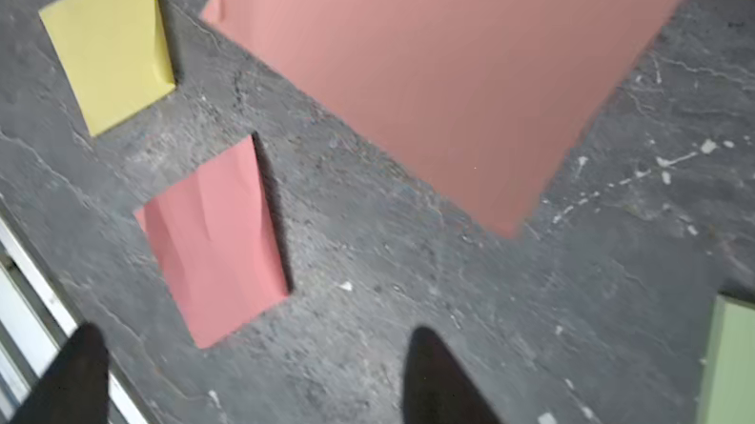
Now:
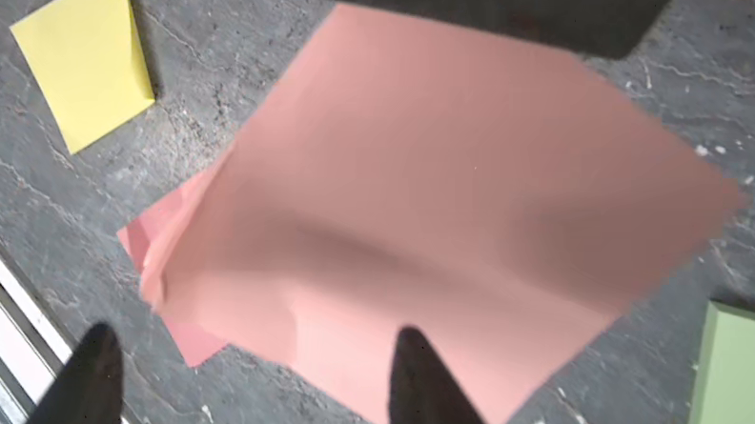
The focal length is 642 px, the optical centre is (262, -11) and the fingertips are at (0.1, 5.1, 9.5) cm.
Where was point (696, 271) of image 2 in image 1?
[704, 264]
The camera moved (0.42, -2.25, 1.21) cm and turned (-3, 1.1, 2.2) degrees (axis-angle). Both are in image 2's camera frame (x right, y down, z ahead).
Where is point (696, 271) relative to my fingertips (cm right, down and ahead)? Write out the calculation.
Match in image 1: (704, 264)
Lens distortion: small
Without the rotation = (704, 264) rotated by (3, -1.1, -2.2) degrees = (687, 206)
Disparity in y = 206 − 271 = -65 px
Pixels from centre = 206 − (-11) = 217 px
Depth = (focal length × move down − pixels from centre × move ahead) / disparity = (642 × (-2.25) − 217 × 1.21) / (-65) = (-1444.5 − 262.57) / (-65) = -1707.07 / (-65) = 26.3 cm
Right of the camera ≈ 17.9 cm
Down from the camera ≈ 10.8 cm
From the fingertips = (right, down, depth) − fingertips = (17.9, 10.8, 26.3) − (0.1, 5.1, 9.5) = (17.8, 5.7, 16.8) cm
If I closed now, would that point be between the fingertips? no
